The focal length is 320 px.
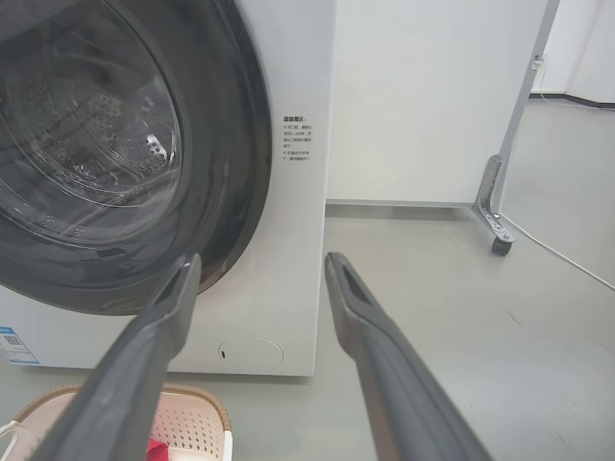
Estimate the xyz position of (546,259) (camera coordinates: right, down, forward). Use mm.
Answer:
(695, 87, 978)

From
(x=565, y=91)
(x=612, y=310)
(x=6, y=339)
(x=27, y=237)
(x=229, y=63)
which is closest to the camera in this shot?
(x=229, y=63)

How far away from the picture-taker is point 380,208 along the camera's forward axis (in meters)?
1.19

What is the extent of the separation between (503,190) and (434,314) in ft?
1.88

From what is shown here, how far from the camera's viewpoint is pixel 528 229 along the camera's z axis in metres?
1.12

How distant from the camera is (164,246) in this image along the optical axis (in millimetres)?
389

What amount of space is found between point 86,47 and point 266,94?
0.661 ft

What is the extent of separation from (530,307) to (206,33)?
889 mm

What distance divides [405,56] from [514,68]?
29.0cm

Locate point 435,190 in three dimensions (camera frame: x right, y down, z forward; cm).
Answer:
(40.4, -12.5, 106.1)

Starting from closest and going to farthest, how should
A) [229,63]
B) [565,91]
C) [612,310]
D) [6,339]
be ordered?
[229,63] < [6,339] < [612,310] < [565,91]

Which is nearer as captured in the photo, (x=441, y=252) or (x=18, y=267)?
(x=18, y=267)

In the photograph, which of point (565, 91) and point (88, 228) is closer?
point (88, 228)

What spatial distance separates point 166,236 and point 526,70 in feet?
3.31

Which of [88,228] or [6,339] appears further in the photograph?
[6,339]

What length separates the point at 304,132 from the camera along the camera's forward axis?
350 millimetres

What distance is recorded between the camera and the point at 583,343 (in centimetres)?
70.4

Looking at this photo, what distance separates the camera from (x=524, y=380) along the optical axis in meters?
0.62

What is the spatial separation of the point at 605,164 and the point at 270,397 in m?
2.00

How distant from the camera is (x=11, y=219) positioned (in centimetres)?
38.1

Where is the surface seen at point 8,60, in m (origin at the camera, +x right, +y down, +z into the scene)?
(-0.333, -0.192, 0.321)

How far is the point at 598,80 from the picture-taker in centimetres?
252.5

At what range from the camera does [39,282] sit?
1.297 ft
